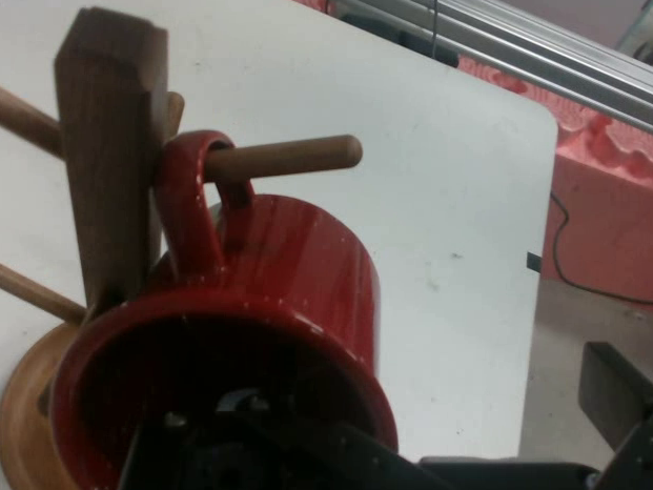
The camera is separated from the red mug at pixel <300, 276> by 18.6 cm.
The square upright post at pixel <104, 148> appears at a camera distance of 16.7 cm.
Relative to the camera, the round wooden peg at pixel <300, 158> sits at a depth of 17.5 cm.
